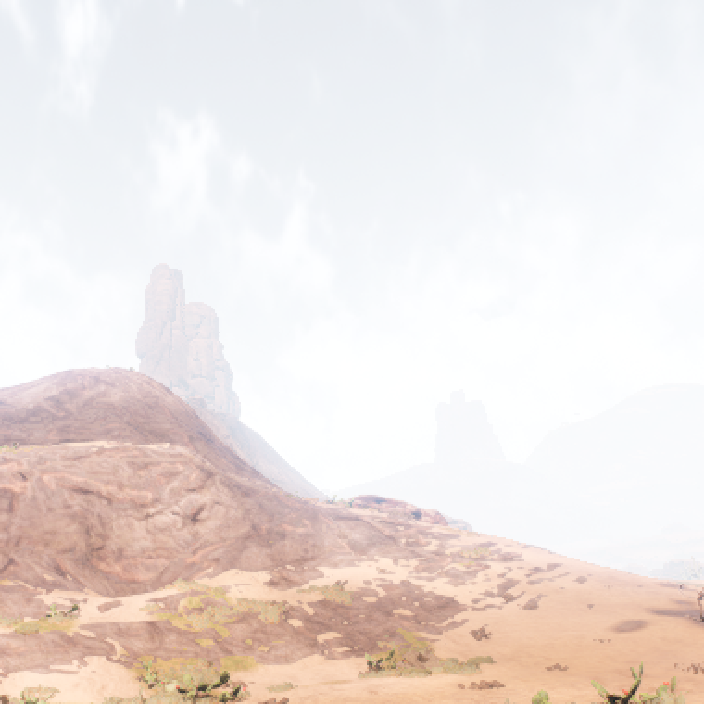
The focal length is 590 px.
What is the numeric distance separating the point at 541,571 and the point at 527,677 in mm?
10970

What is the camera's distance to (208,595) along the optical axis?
17.6 meters

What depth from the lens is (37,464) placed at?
24.2 metres

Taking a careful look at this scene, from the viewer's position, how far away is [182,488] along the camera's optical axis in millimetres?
26217

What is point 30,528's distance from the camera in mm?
20179

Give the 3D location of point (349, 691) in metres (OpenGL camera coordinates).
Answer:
(-0.06, -6.97, -11.24)

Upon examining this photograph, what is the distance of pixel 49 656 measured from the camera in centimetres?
1262

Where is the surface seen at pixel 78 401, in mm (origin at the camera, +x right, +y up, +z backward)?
(-19551, -3617, -39910)

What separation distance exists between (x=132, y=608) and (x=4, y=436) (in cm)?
2303

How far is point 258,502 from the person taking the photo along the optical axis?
2695cm

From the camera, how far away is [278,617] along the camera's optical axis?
54.4 feet

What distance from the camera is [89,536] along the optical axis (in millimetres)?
21642

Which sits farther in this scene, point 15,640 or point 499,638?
point 499,638

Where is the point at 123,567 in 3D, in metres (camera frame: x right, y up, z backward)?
(-9.04, -8.55, -21.34)

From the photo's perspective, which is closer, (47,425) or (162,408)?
(47,425)

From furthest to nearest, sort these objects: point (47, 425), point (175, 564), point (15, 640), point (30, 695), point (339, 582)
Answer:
point (47, 425) → point (175, 564) → point (339, 582) → point (15, 640) → point (30, 695)

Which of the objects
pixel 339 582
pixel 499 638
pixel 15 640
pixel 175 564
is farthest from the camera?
pixel 175 564

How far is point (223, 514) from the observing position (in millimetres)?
25680

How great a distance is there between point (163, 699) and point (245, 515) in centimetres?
1552

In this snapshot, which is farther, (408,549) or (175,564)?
(408,549)

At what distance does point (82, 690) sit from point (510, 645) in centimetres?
1127

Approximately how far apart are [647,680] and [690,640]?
5067mm

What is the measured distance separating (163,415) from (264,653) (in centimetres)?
3000
